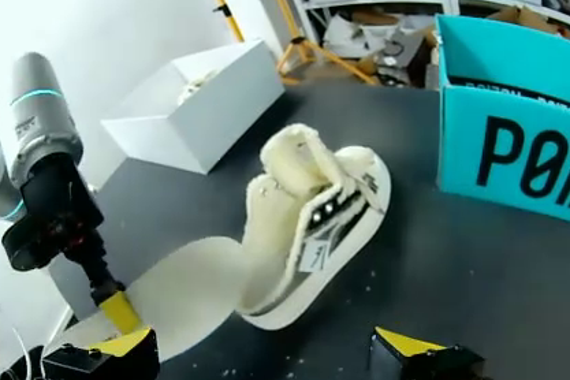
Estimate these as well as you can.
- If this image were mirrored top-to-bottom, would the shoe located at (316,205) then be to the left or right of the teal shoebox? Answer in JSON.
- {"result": "left"}
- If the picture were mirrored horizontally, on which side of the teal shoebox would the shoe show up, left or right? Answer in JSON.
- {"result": "right"}
